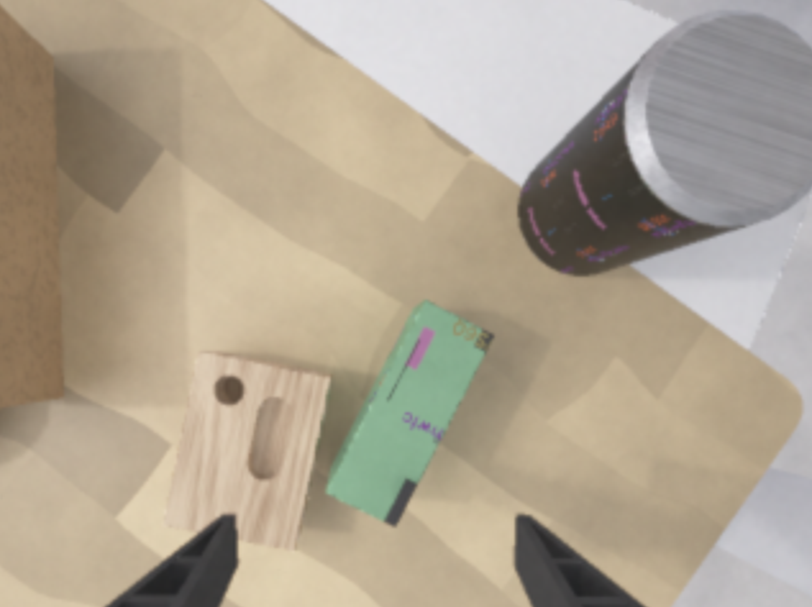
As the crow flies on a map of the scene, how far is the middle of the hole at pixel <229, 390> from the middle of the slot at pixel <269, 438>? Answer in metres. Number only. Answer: 0.028
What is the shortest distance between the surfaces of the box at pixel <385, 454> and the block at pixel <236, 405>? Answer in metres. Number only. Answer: 0.008
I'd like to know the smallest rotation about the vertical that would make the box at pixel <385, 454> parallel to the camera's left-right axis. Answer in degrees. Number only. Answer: 63
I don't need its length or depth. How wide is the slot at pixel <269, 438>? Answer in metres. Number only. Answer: 0.015
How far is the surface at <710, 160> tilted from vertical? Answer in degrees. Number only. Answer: 90
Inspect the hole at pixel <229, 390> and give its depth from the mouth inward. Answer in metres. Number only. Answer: 0.021
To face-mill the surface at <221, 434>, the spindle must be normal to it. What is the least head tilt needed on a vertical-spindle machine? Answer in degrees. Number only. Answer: 0
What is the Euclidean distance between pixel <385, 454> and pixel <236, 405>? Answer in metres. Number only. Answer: 0.071
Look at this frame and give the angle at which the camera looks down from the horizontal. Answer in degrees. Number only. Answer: 83
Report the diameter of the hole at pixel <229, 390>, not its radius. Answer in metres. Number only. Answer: 0.014
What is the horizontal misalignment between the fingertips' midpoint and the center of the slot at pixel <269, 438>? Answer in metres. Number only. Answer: 0.048
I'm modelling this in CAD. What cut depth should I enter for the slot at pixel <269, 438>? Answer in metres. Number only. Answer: 0.010
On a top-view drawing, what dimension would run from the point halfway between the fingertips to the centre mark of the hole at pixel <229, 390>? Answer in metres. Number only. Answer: 0.073
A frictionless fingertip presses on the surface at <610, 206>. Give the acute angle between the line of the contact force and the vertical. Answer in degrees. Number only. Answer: 90
